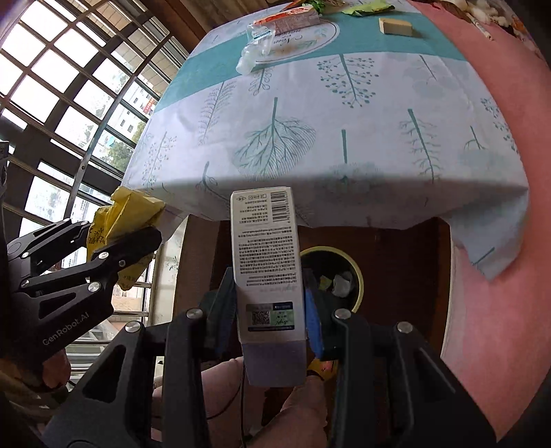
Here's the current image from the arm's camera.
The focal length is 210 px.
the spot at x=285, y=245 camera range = 11 cm.
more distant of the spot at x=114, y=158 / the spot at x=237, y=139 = The spot at x=114, y=158.
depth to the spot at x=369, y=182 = 18 cm.
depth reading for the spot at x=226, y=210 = 33 cm.
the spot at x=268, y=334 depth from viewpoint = 10 cm.
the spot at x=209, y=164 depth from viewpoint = 26 cm.
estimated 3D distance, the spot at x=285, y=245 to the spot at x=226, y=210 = 23 cm.
